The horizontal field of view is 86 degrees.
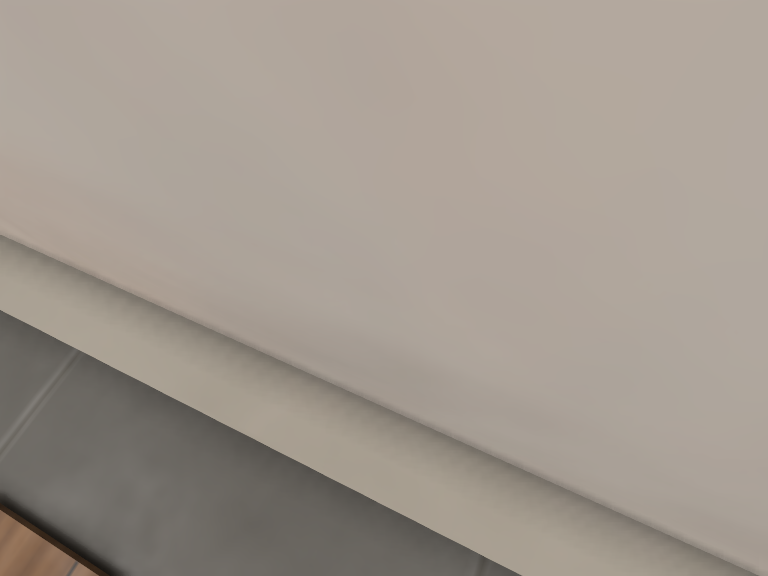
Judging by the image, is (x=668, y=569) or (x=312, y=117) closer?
(x=312, y=117)

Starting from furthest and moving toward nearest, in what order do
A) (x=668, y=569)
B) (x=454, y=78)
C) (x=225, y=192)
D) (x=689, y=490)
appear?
(x=668, y=569), (x=689, y=490), (x=225, y=192), (x=454, y=78)

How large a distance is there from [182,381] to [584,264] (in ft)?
1.453

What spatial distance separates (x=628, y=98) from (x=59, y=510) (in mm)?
682

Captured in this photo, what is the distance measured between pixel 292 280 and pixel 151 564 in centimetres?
47.3

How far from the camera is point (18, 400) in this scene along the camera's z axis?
0.563 metres

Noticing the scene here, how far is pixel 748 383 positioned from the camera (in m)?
0.110

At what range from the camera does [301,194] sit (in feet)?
0.410

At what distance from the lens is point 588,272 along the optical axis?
0.325 feet

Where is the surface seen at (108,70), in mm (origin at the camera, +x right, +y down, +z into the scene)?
(-75, -59, 112)

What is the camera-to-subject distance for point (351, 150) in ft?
0.320

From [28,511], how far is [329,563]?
37.5 cm

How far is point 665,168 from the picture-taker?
0.068m

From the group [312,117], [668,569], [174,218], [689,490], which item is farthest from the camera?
[668,569]

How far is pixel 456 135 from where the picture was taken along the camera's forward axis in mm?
80

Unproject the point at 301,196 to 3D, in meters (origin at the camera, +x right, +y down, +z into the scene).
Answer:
(-0.025, -0.028, 0.126)

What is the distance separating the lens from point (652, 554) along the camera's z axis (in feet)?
1.144

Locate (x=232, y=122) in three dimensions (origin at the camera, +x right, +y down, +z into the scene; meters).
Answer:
(-0.040, -0.043, 0.108)

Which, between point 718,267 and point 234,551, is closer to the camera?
point 718,267

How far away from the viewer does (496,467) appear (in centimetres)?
38.5

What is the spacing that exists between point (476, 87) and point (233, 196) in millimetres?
103

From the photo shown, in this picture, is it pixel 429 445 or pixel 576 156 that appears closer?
pixel 576 156

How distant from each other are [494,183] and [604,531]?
395 millimetres
